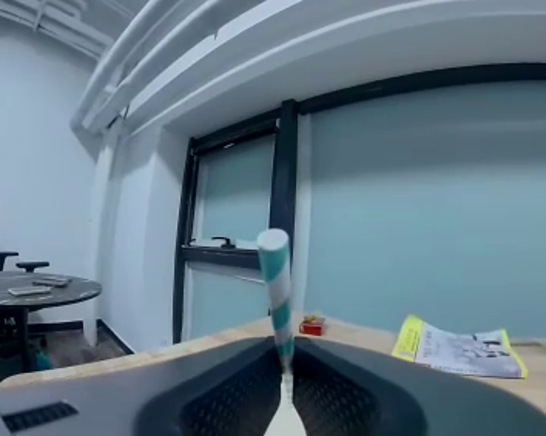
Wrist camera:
The distance from the camera to the point at (144, 136) is 174 centimetres.
In camera coordinates, the point at (452, 119) has a depth of 79 centimetres.
Compared with the point at (247, 321), the point at (136, 148) is farther from the lens by 55 centimetres.
The distance from the point at (141, 328) to the point at (93, 315) is 70 centimetres.
